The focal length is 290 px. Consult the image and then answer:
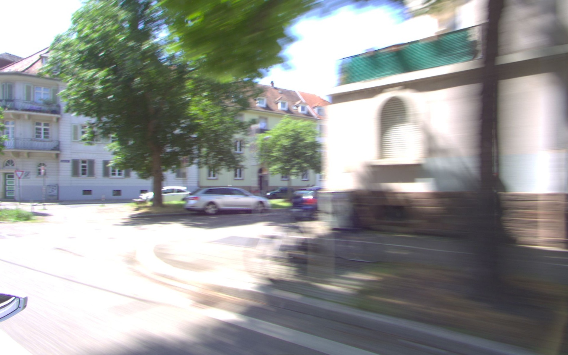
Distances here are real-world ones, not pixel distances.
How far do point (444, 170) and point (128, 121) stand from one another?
583 inches

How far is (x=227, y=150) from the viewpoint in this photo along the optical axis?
1759cm

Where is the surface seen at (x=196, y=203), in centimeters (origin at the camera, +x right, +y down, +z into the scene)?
(-446, 102, 1475)

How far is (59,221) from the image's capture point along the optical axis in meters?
12.7

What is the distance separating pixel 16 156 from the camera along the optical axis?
87.9 ft

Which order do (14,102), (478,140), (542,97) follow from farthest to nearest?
(14,102)
(542,97)
(478,140)

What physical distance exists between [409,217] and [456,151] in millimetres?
1958

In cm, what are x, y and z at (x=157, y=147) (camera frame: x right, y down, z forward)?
(-755, -201, 1731)

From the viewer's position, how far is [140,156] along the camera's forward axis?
642 inches

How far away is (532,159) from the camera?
6.40m

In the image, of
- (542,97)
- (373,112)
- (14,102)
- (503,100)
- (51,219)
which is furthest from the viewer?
(14,102)

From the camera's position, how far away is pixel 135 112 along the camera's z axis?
620 inches

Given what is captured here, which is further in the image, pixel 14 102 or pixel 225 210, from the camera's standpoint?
pixel 14 102

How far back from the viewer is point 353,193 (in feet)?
27.9

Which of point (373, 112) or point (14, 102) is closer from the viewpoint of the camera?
point (373, 112)

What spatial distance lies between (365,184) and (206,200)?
9.17m

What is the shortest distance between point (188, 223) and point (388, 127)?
324 inches

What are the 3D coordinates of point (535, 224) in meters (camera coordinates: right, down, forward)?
(5.49, 0.88, 6.33)

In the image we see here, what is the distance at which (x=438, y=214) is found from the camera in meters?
7.33

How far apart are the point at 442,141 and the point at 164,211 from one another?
14.0 metres

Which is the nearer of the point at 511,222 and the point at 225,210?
the point at 511,222

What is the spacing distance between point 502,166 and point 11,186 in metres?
36.7

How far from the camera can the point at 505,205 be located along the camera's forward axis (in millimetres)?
3153
